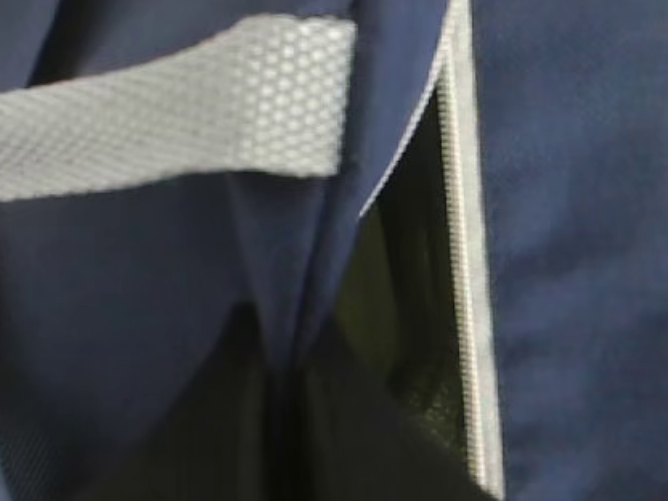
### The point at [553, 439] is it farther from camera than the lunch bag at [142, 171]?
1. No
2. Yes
2

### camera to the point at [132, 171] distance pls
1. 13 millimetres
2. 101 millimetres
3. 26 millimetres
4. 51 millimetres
2

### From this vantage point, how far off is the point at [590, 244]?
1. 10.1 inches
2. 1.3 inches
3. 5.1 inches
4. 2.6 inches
3

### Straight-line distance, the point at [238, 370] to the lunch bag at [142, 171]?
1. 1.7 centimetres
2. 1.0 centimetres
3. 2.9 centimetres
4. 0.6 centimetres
3

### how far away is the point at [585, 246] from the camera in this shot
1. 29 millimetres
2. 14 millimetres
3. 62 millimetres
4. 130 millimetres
4

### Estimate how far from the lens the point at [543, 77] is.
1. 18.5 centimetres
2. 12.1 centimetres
2

